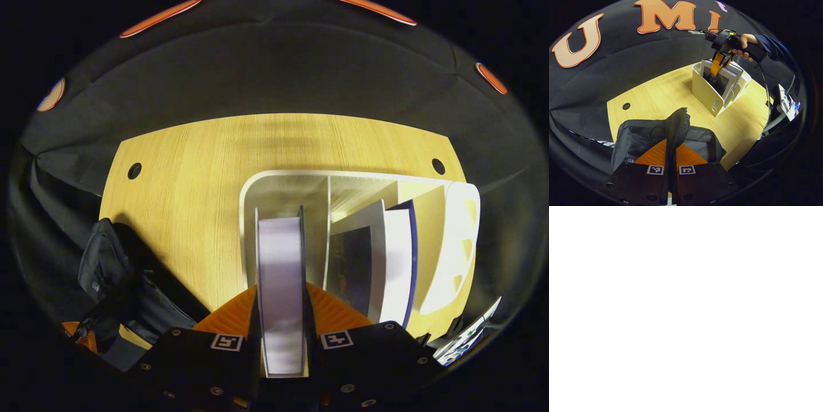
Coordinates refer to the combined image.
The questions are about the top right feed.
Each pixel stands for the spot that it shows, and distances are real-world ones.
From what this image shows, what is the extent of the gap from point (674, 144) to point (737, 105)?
22.64 inches

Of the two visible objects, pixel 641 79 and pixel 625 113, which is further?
pixel 641 79

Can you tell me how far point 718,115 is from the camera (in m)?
0.494

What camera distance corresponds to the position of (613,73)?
1.205 ft

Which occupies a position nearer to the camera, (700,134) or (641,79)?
(700,134)

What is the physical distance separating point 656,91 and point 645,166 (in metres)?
0.552

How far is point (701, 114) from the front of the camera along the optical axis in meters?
0.483

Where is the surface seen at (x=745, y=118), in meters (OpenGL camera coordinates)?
(0.391, -0.109, -0.496)

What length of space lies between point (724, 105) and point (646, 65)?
54.9 centimetres

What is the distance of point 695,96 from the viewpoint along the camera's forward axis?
0.556 metres

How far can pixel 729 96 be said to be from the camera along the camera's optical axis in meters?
0.449

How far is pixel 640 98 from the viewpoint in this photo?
0.522 meters

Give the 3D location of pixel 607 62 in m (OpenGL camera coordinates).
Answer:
(-0.377, 0.243, -0.292)

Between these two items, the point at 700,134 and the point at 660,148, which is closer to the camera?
the point at 660,148

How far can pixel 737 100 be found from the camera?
1.902 ft

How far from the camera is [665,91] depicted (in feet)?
1.879

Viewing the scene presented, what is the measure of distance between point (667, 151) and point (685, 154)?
0.023 meters
